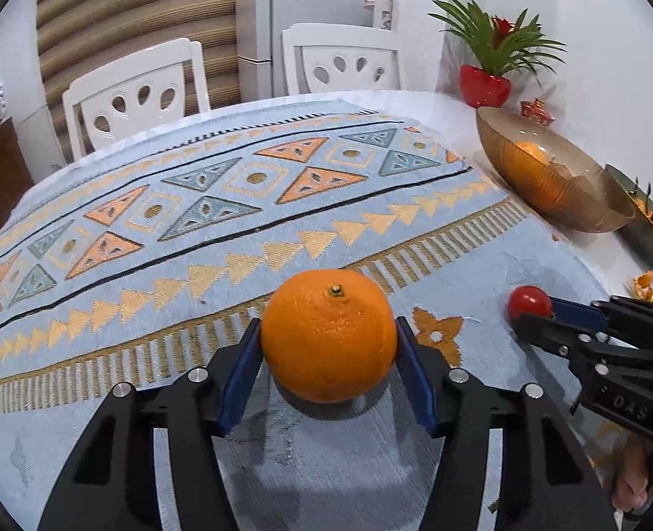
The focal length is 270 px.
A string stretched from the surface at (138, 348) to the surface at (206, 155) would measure 21 centimetres.
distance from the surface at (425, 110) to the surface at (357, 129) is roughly 27 centimetres
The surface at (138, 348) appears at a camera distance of 12 centimetres.
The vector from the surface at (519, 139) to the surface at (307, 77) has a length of 49 centimetres.
